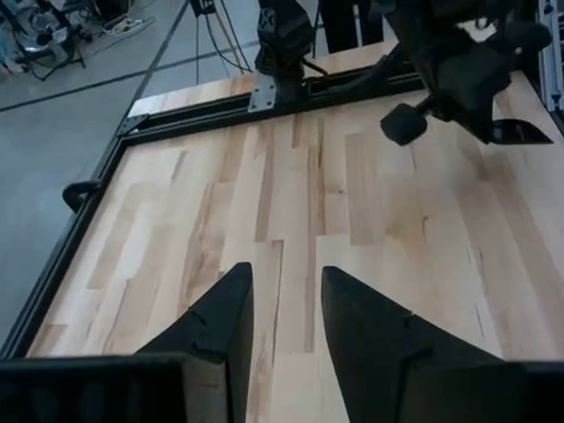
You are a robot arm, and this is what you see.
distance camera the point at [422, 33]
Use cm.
I'd estimate 41.3 cm.
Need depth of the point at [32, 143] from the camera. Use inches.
Around 112.4 in.
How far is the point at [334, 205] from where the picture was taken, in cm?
Its depth is about 53.2 cm.
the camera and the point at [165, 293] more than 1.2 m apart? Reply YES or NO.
NO
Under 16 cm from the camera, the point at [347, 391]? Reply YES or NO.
YES
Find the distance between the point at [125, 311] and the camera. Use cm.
The camera is 50.5 cm from the point at [125, 311].
